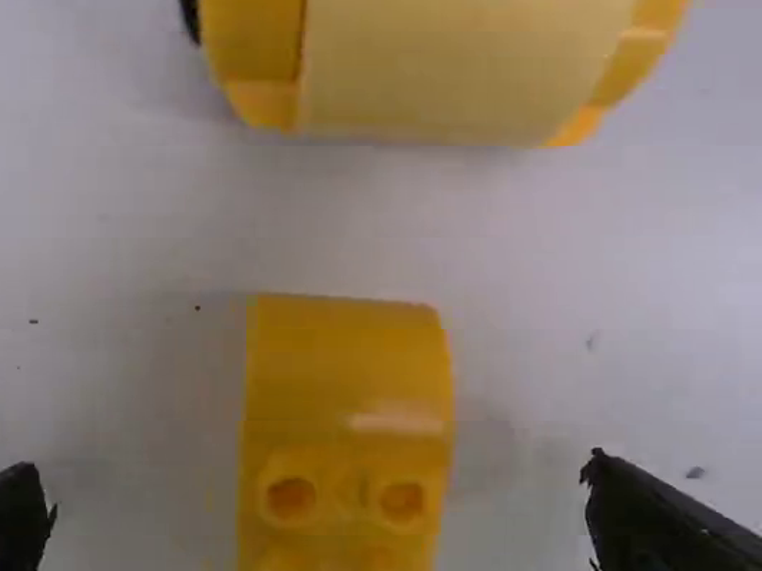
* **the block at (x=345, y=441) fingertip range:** 2.1 centimeters
